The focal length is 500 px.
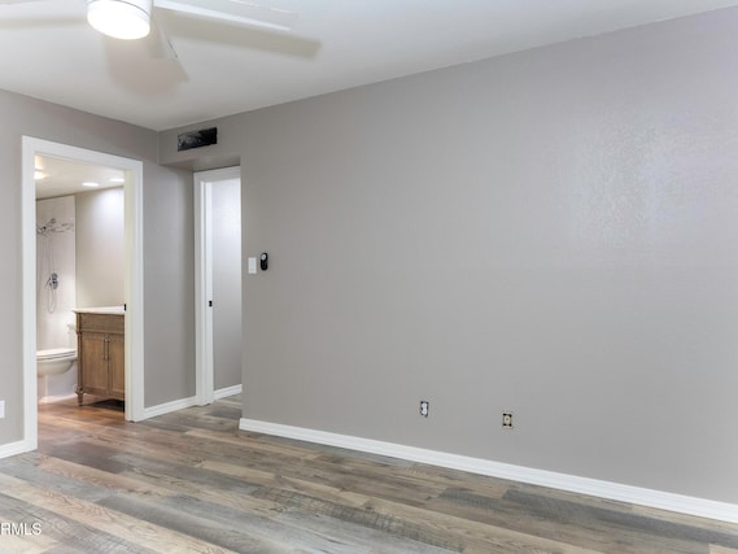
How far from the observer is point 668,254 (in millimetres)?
2579

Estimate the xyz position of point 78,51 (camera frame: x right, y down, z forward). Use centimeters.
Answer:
(-166, -129, 285)

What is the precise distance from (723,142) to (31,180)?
4.24 meters

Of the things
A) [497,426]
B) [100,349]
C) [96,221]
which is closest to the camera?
[497,426]

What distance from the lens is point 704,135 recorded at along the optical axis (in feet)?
8.22

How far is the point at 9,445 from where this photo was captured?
336 centimetres

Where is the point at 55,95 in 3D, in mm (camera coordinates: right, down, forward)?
(-2218, -1283, 3524)

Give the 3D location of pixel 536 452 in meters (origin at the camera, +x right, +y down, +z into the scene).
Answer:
(0.96, 1.00, 2.89)

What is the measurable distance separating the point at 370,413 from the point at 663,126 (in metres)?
2.42

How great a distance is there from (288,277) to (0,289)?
1917 millimetres

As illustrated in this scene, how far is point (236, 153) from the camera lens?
4045mm

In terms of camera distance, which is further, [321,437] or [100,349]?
[100,349]

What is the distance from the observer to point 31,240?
3.51m

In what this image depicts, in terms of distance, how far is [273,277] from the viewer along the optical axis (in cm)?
387

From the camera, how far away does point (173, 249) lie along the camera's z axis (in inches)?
180

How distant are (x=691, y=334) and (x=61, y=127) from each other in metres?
4.33

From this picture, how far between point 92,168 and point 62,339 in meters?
2.40

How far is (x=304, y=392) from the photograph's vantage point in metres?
3.72

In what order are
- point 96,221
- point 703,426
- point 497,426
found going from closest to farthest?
point 703,426
point 497,426
point 96,221

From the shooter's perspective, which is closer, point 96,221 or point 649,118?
point 649,118

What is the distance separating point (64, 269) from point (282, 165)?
12.1ft

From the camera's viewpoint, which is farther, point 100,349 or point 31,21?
point 100,349

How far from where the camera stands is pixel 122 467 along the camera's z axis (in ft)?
10.4
